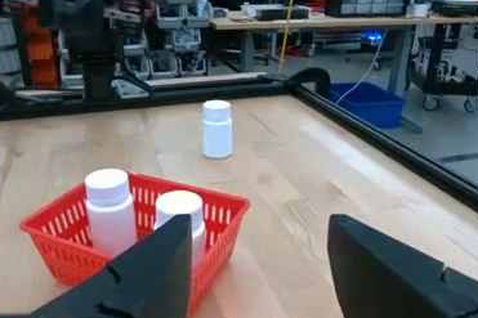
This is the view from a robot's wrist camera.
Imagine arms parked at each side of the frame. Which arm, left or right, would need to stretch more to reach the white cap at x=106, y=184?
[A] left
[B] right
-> B
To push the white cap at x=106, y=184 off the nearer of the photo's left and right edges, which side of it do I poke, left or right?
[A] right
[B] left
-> A
